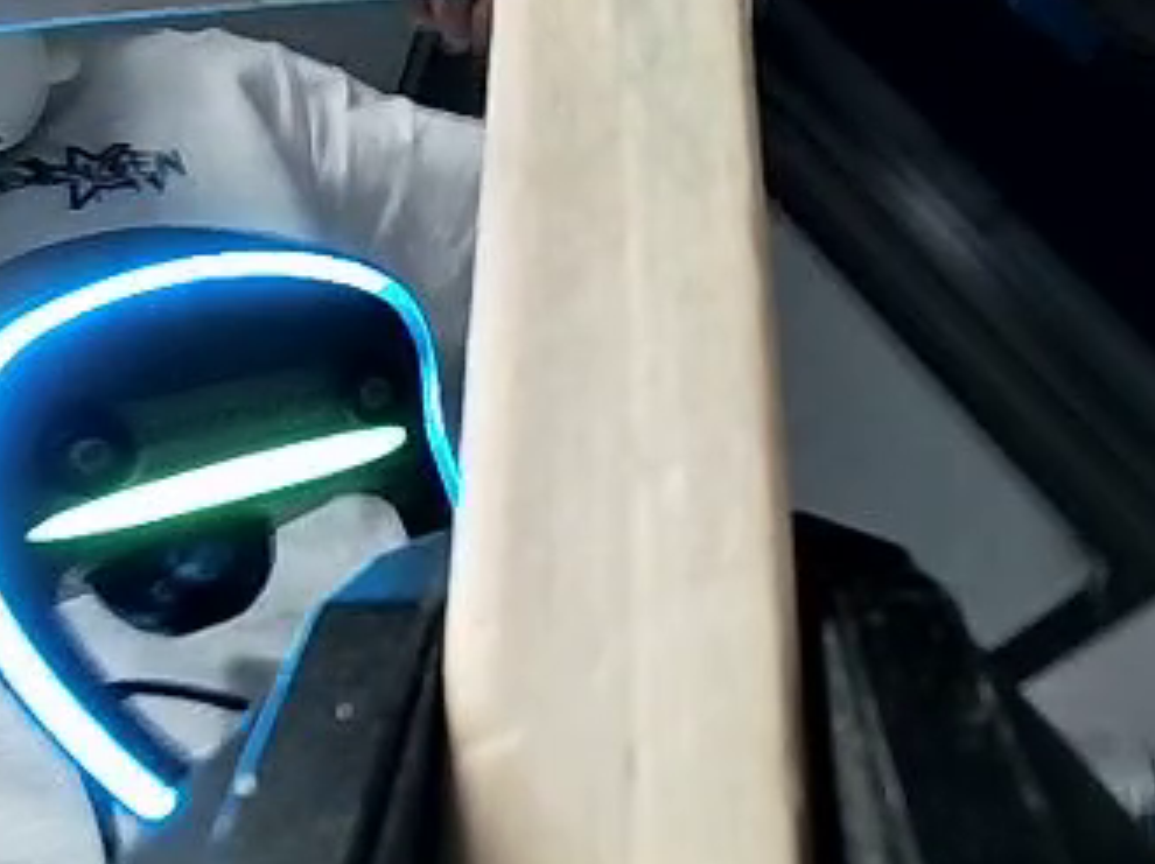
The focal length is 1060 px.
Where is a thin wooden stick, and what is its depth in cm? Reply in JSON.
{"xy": [621, 652], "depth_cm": 7.0}
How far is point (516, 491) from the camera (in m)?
0.075
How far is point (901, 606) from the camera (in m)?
0.073
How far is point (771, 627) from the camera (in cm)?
6.9
